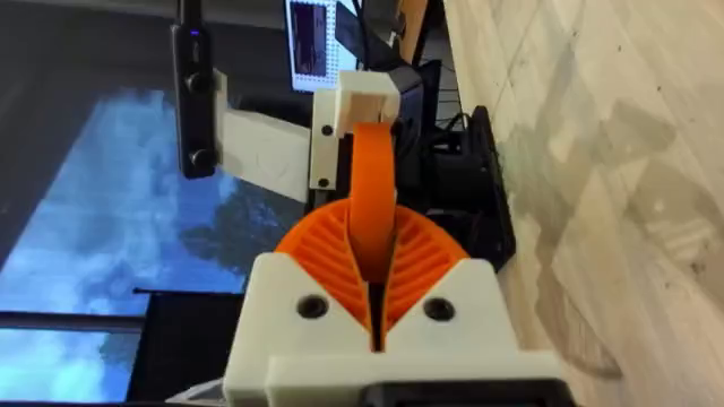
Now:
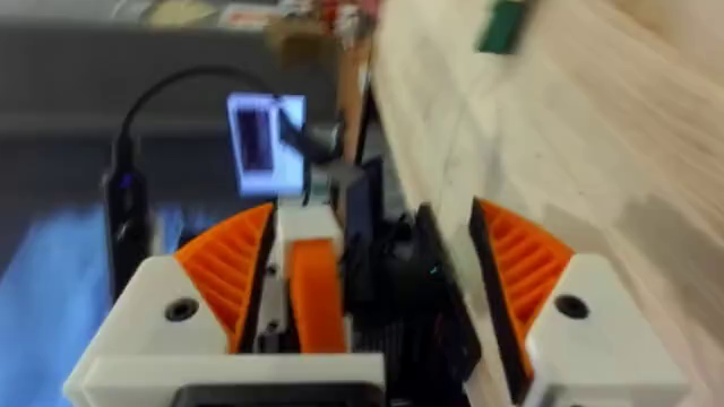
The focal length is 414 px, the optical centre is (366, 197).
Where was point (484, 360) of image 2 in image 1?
[517, 256]
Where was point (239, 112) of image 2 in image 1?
[297, 4]
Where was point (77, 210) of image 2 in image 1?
[137, 94]
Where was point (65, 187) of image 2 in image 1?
[126, 67]
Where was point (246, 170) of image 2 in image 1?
[298, 67]
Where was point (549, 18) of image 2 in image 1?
out of view
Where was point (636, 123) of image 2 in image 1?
out of view
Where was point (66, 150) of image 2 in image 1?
[127, 31]
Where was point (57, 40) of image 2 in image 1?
out of view
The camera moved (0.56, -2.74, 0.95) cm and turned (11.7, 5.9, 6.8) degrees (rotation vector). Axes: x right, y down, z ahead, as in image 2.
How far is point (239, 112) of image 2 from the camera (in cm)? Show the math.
Same point in image 1: (297, 4)
Lens distortion: small
With the camera's turn undone = (297, 4) rotated by (-11.7, -5.9, -6.8) degrees = (242, 107)
Shift in y = 107 - 112 = -5 px, too small to triangulate
Estimated depth ≈ 184.0 cm
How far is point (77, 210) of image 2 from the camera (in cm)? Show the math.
Same point in image 1: (137, 94)
Lens distortion: small
With the camera's turn undone = (137, 94) rotated by (-11.7, -5.9, -6.8) degrees = (78, 208)
Shift in y = 208 - 210 = -2 px, too small to triangulate
Estimated depth ≈ 254.4 cm
